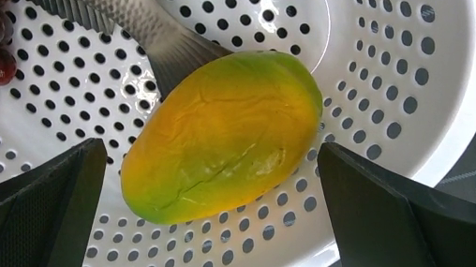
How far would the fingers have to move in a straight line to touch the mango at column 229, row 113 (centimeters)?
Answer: approximately 1.5 cm
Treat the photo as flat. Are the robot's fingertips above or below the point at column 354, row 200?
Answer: above
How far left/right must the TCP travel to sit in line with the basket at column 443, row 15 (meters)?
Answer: 0.077 m to the right
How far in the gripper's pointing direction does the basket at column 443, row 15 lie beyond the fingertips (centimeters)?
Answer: approximately 1.6 cm
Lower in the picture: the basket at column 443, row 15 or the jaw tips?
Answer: the jaw tips
